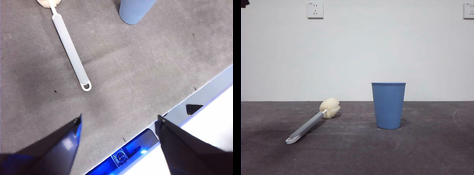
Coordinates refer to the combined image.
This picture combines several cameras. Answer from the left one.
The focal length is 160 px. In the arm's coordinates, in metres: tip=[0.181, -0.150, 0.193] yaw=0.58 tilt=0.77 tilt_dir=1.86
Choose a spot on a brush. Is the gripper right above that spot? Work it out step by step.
Brush: pixel (69, 45)
Going straight down, the gripper lands at: (91, 139)
Offset right in the image ≈ -0.056 m
Offset up in the image ≈ 0.174 m
Image right, in the arm's axes = (cos(yaw), sin(yaw)) = (cos(0.58), sin(0.58)) = (0.836, 0.548)
Image up, in the arm's axes = (-sin(yaw), cos(yaw)) = (-0.548, 0.836)
Move = offset right × image right + offset up × image up = -0.056 × (0.836, 0.548) + 0.174 × (-0.548, 0.836) = (-0.142, 0.115) m
Target = tip + move = (0.181, -0.150) + (-0.142, 0.115) = (0.039, -0.035) m
Length of the move = √((-0.142)² + 0.115²) = 0.183 m
Lined up (within 0.02 m)? 0.183 ≥ 0.02, so no
